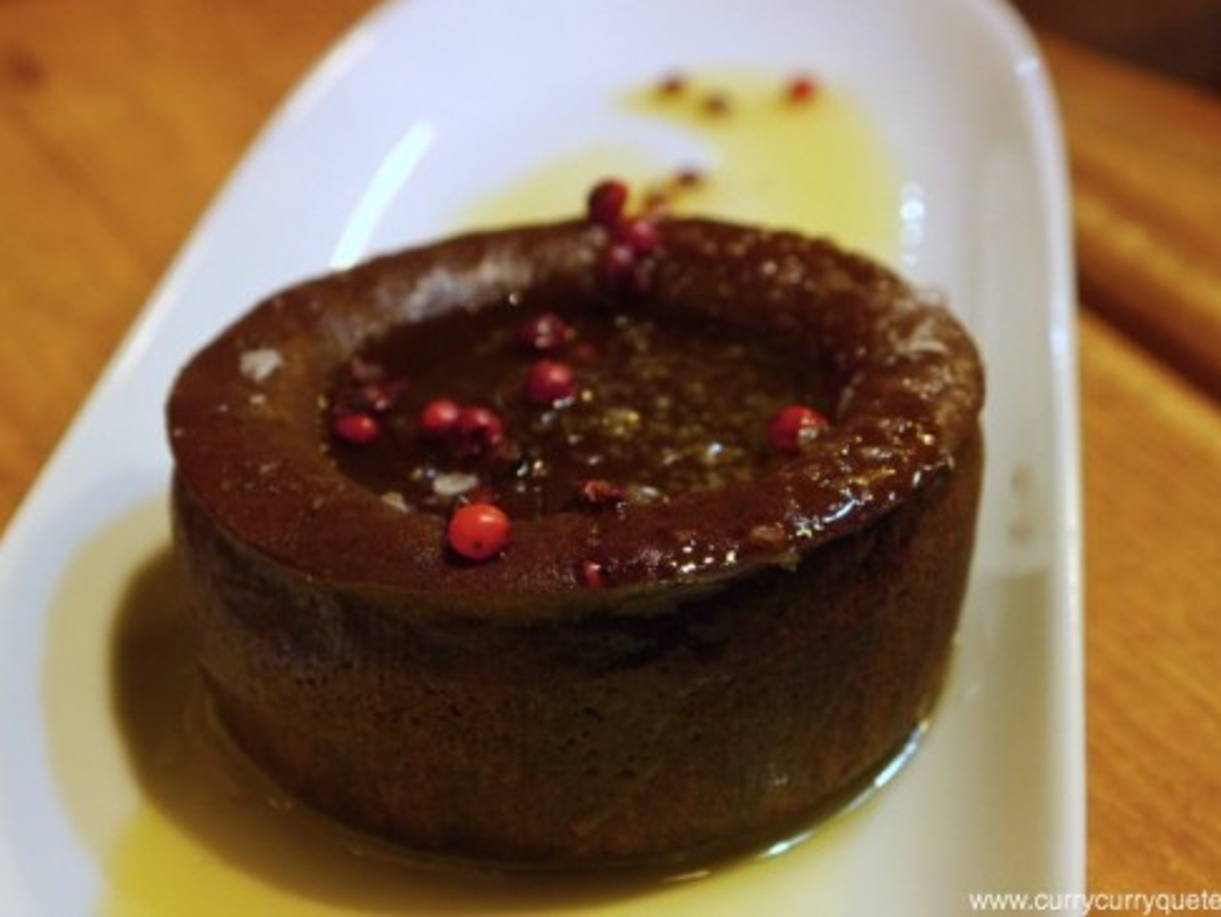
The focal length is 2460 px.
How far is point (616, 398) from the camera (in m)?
0.24
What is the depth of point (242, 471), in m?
0.23
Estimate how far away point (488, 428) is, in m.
0.23
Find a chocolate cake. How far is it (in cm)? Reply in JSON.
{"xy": [584, 538], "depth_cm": 21.4}
